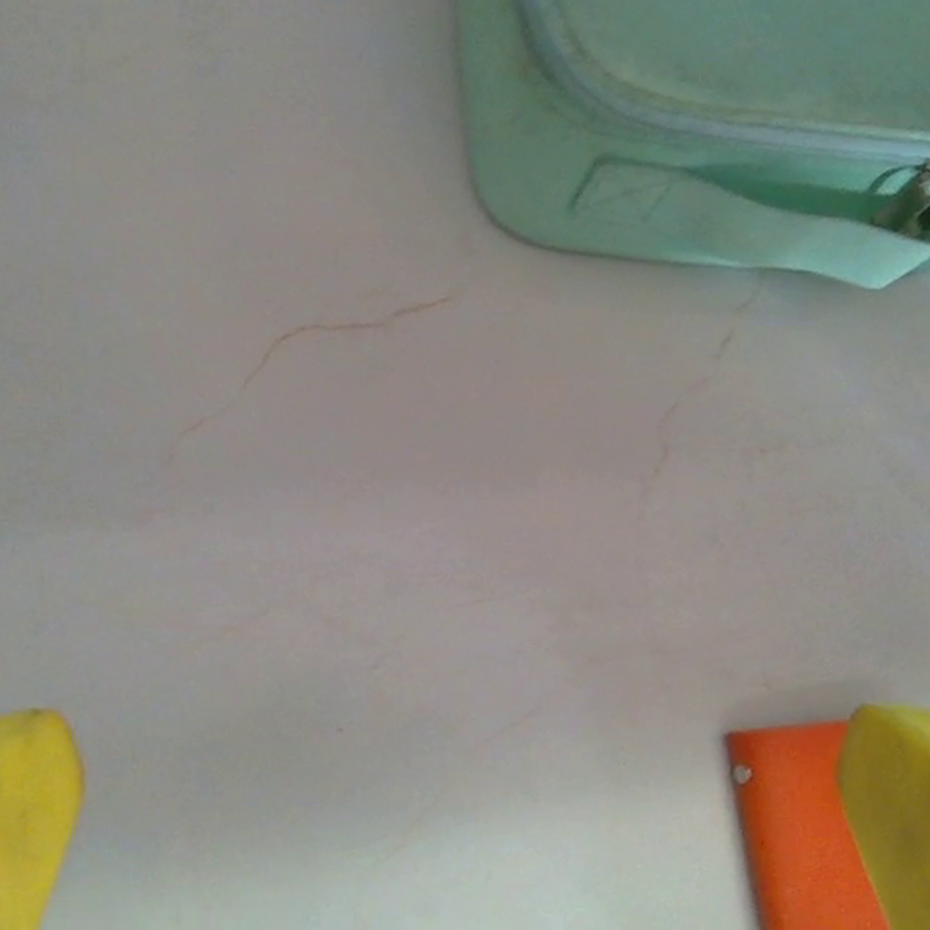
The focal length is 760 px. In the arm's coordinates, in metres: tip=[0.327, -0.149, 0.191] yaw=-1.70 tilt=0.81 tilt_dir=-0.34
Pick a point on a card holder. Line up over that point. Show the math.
Card holder: pixel (803, 824)
Spot straight below the gripper: (349, 739)
Offset right in the image ≈ 0.156 m
Offset up in the image ≈ -0.031 m
Image right, in the arm's axes = (cos(yaw), sin(yaw)) = (cos(-1.70), sin(-1.70)) = (-0.129, -0.992)
Image up, in the arm's axes = (-sin(yaw), cos(yaw)) = (0.992, -0.129)
Move = offset right × image right + offset up × image up = 0.156 × (-0.129, -0.992) + (-0.031) × (0.992, -0.129) = (-0.051, -0.151) m
Target = tip + move = (0.327, -0.149) + (-0.051, -0.151) = (0.276, -0.300) m
Distance to move = √((-0.051)² + (-0.151)²) = 0.159 m
Lined up before moving (within 0.02 m)? 0.159 ≥ 0.02, so no
